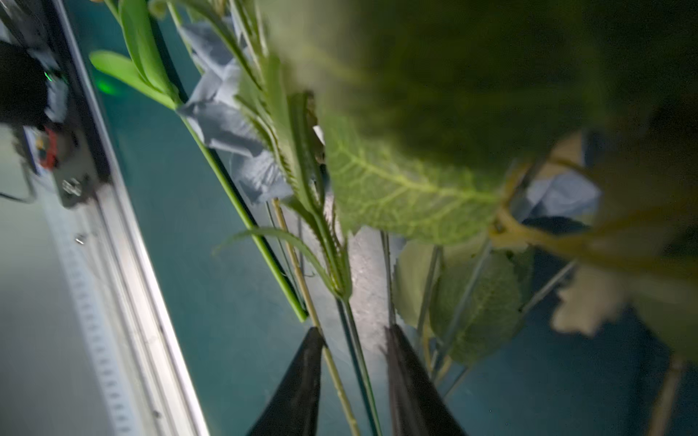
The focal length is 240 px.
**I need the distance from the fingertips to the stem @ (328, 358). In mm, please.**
80

